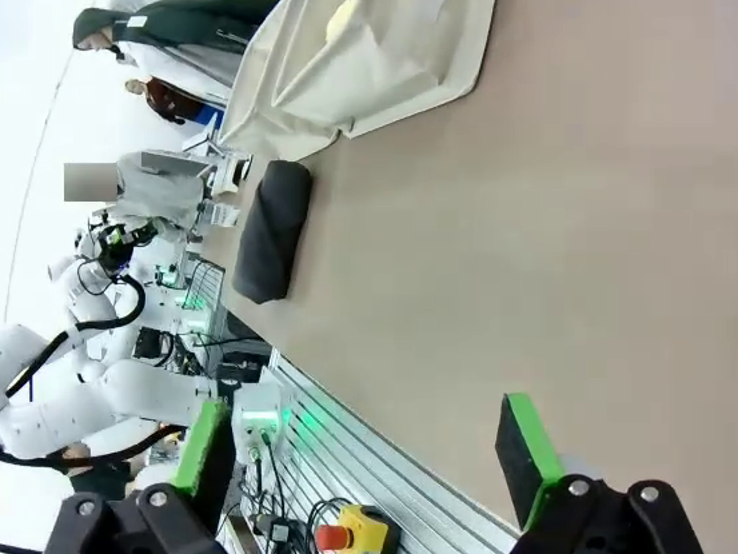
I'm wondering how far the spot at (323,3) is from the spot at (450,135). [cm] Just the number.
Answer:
33.5
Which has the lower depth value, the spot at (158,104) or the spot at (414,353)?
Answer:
spot at (414,353)
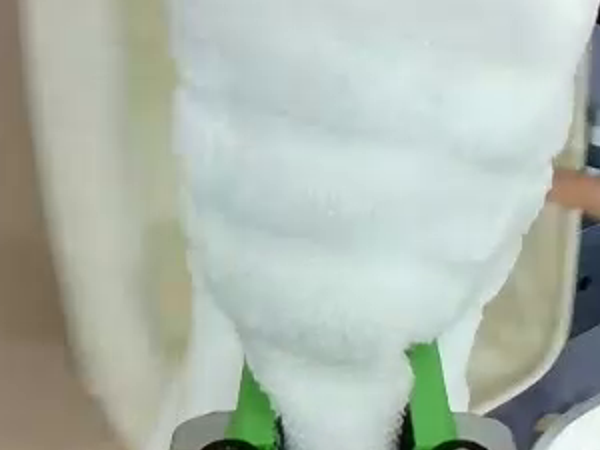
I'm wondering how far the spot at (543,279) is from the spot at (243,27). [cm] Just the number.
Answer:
29.8
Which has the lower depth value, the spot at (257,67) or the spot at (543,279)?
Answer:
spot at (257,67)
